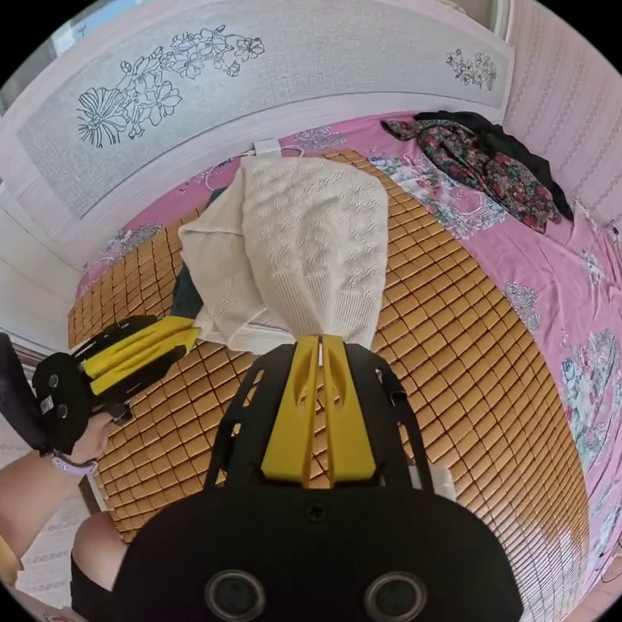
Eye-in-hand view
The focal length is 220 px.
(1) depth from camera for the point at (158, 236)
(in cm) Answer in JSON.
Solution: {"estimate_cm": 39.0}
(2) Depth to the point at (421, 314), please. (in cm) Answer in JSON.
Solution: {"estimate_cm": 28.5}
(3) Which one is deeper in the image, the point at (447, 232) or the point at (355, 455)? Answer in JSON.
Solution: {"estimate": "point at (447, 232)"}
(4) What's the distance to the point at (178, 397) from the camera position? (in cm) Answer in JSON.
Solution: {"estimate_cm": 26.5}
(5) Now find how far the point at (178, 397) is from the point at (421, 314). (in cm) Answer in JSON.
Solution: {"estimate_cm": 35.7}
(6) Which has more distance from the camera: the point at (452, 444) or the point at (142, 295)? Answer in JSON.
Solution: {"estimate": "point at (142, 295)"}
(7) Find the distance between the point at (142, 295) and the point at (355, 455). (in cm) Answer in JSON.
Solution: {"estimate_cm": 42.9}
